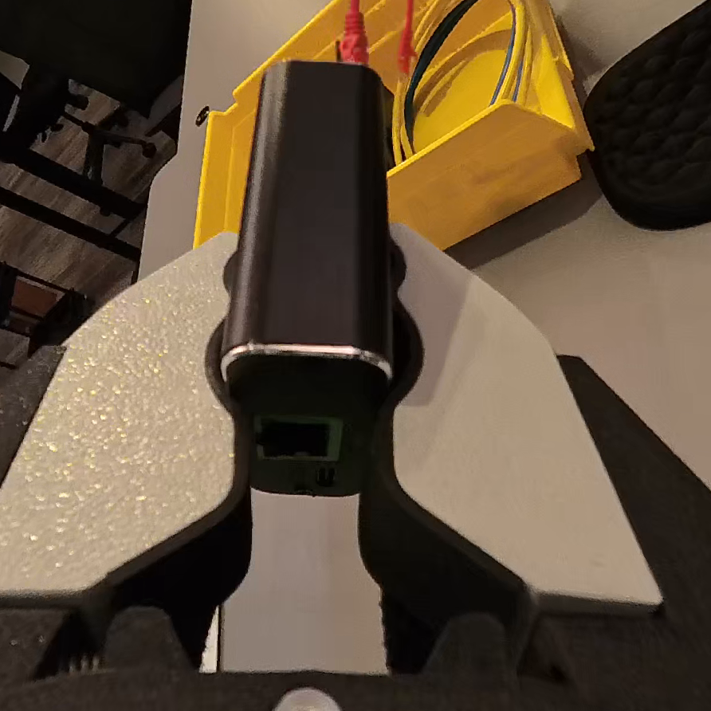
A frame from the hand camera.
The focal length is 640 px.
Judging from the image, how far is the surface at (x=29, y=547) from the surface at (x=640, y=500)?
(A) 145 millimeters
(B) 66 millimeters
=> (B) 66 millimeters
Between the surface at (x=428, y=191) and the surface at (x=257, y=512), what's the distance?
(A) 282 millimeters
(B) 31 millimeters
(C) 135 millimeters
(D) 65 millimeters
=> (A) 282 millimeters
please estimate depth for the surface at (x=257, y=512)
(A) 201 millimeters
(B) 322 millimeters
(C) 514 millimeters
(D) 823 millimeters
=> (C) 514 millimeters
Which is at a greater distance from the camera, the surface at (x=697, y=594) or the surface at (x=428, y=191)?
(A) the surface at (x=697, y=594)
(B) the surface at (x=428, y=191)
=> (B) the surface at (x=428, y=191)
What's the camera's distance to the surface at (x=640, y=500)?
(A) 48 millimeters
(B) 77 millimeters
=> (B) 77 millimeters
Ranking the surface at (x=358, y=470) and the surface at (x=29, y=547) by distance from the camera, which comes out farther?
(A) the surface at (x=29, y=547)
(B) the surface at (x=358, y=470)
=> (B) the surface at (x=358, y=470)
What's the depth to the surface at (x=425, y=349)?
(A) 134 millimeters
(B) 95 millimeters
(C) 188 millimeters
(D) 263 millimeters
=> (B) 95 millimeters
